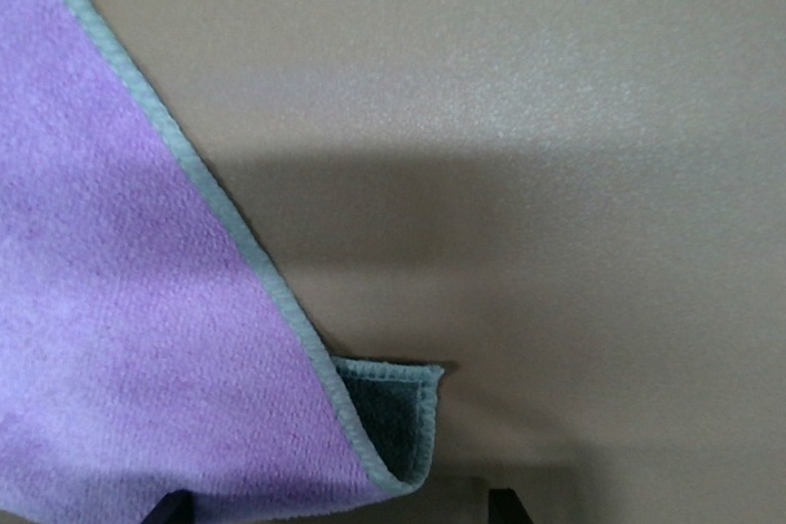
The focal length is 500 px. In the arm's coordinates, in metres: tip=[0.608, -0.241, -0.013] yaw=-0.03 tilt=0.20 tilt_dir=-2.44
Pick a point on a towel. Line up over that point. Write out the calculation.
Towel: at (144, 361)
Going straight down, the gripper lands at: (342, 494)
Error right in the image ≈ -0.056 m
Error up in the image ≈ 0.049 m
Image right, in the arm's axes = (cos(yaw), sin(yaw)) = (cos(-0.03), sin(-0.03)) = (1.000, -0.030)
Image up, in the arm's axes = (-sin(yaw), cos(yaw)) = (0.030, 1.000)
Move = error right × image right + error up × image up = -0.056 × (1.000, -0.030) + 0.049 × (0.030, 1.000) = (-0.055, 0.051) m
Goal = tip + move = (0.608, -0.241) + (-0.055, 0.051) = (0.553, -0.190) m
Distance to move = √((-0.055)² + 0.051²) = 0.075 m
Lined up to begin with (within 0.02 m)? 0.075 ≥ 0.02, so no
